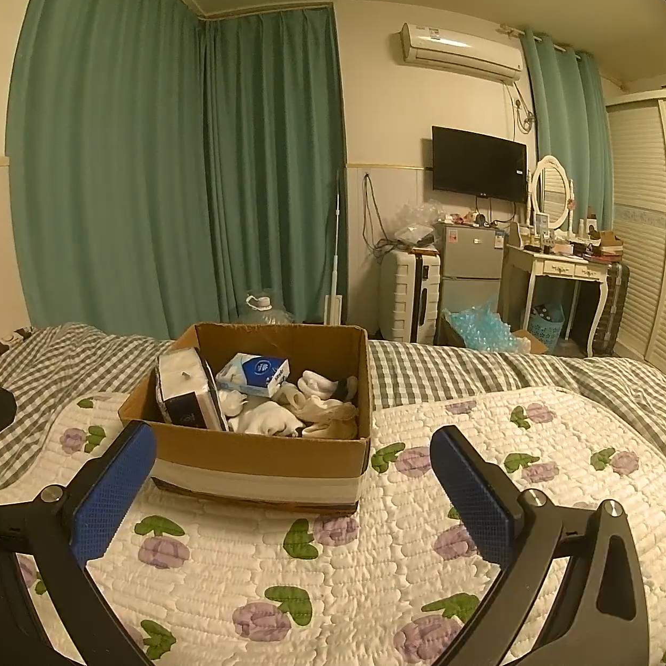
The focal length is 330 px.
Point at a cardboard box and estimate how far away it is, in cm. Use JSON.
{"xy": [316, 476], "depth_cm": 25.8}
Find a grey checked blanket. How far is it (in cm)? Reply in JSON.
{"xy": [49, 367], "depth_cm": 48.4}
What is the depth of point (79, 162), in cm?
79.3
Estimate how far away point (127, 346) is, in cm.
57.4
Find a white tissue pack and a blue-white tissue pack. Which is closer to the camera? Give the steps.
White tissue pack: pixel (186, 391), depth ≈ 28.5 cm
Blue-white tissue pack: pixel (251, 374), depth ≈ 37.8 cm
Depths: 28.5 < 37.8
Answer: white tissue pack
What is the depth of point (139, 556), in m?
0.24
